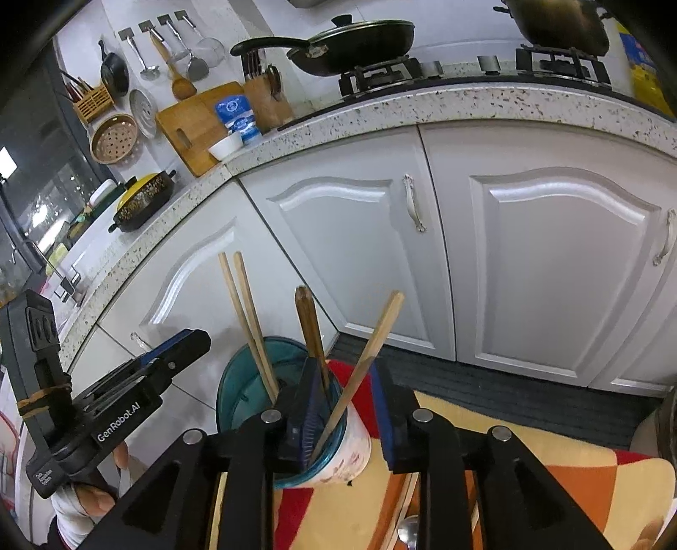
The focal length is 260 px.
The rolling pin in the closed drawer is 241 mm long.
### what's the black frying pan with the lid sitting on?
It's sitting on a stove burner.

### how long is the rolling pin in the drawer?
The rolling pin is 241 mm long.

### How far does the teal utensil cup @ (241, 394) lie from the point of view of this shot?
roughly 224 mm

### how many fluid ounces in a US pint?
16 fluid ounces

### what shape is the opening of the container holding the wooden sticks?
round

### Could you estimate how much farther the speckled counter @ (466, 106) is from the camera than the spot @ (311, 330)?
roughly 61 mm

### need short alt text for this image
Gripper over a cup of utensils in a kitchen

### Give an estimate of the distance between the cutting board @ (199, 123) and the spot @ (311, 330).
roughly 865 mm

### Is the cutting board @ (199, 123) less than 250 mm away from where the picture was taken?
no

